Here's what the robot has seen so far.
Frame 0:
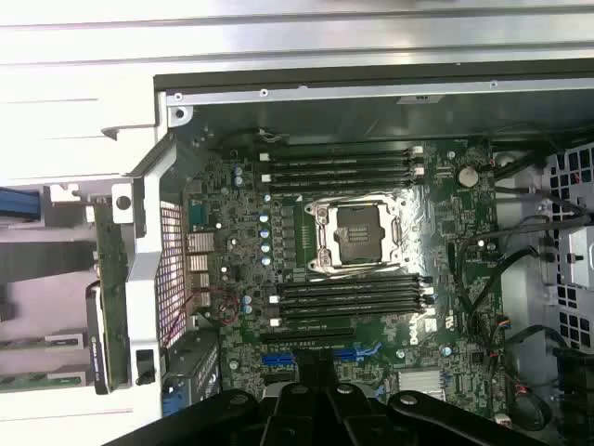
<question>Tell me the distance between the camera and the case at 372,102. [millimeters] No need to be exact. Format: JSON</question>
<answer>{"result_mm": 234}</answer>
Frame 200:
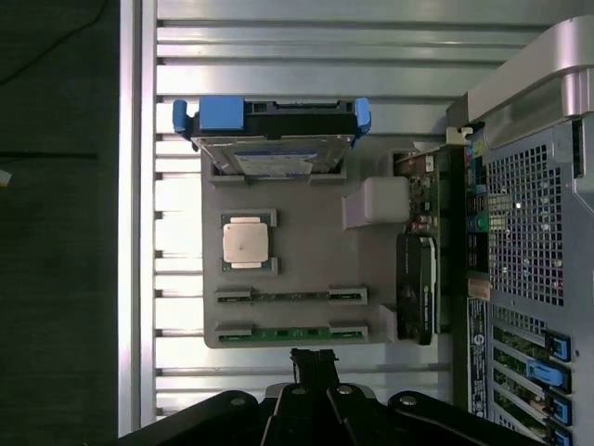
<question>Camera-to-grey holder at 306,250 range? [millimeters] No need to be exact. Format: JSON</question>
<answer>{"result_mm": 367}</answer>
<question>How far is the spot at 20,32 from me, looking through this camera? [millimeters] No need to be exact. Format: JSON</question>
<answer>{"result_mm": 1243}</answer>
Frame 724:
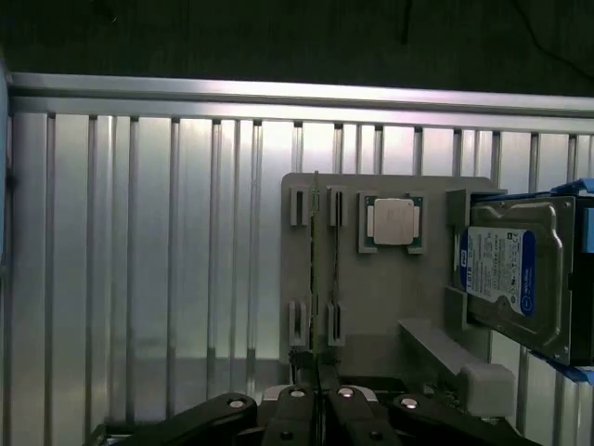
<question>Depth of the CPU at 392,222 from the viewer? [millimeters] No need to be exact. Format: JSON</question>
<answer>{"result_mm": 342}</answer>
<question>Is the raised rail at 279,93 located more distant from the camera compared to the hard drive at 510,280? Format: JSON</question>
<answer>{"result": true}</answer>
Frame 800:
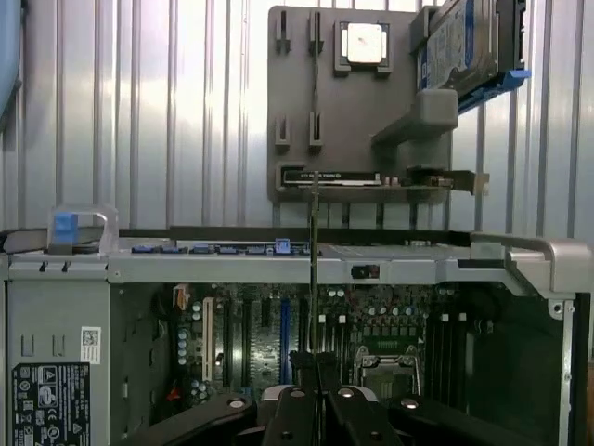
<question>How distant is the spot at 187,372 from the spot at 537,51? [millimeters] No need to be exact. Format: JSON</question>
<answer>{"result_mm": 551}</answer>
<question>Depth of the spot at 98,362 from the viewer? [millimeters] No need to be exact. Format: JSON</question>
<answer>{"result_mm": 246}</answer>
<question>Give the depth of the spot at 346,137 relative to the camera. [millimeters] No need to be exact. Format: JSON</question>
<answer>{"result_mm": 410}</answer>
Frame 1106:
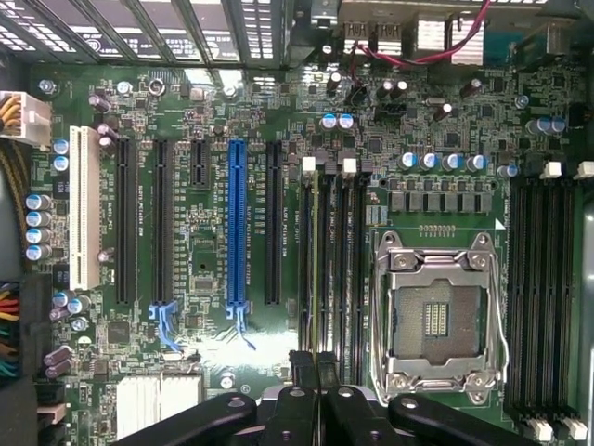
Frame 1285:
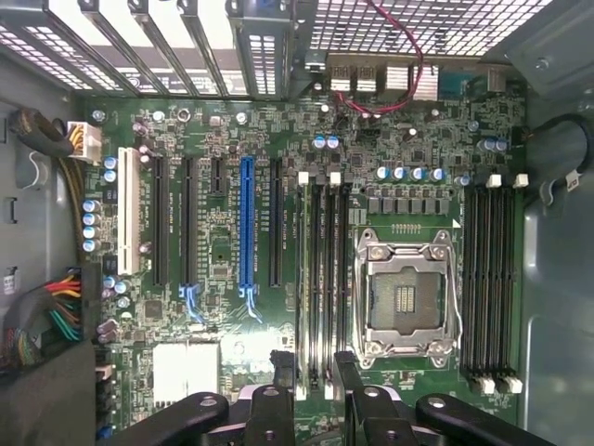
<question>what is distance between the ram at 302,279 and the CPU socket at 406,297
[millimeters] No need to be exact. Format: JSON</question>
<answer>{"result_mm": 78}</answer>
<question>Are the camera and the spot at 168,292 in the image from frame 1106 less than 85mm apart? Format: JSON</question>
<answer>{"result": false}</answer>
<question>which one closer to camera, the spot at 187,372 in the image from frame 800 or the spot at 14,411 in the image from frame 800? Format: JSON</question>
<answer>{"result": "spot at 14,411 in the image from frame 800"}</answer>
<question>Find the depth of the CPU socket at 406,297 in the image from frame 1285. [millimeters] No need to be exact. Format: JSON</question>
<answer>{"result_mm": 270}</answer>
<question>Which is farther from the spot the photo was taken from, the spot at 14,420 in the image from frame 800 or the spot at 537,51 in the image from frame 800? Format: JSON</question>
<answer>{"result": "spot at 537,51 in the image from frame 800"}</answer>
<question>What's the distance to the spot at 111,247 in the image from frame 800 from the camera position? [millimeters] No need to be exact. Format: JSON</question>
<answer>{"result_mm": 267}</answer>
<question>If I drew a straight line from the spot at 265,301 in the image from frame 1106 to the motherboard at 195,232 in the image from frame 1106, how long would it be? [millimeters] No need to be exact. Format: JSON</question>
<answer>{"result_mm": 56}</answer>
